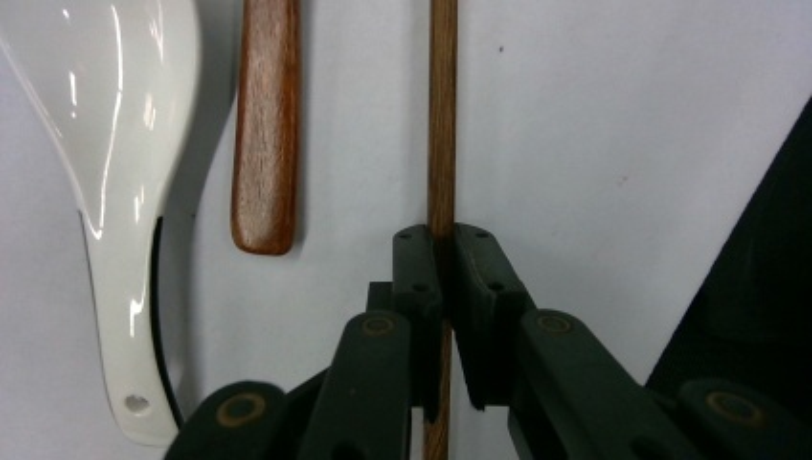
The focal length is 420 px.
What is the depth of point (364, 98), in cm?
10.1
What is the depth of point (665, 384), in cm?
11.7
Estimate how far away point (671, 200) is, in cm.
10.9
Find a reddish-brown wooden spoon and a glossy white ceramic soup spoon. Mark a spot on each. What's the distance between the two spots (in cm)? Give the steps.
Reddish-brown wooden spoon: pixel (267, 125), depth: about 9.7 cm
Glossy white ceramic soup spoon: pixel (115, 171), depth: about 9.2 cm
Offset in the image plane: about 3.4 cm
Depth offset = 9.7 - 9.2 = 0.5 cm
Straight-line distance = sqrt(offset in the image plane^2 + depth offset^2) = sqrt(3.4^2 + 0.5^2) = 3.4 cm
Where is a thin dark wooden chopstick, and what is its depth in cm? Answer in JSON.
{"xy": [443, 115], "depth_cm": 10.2}
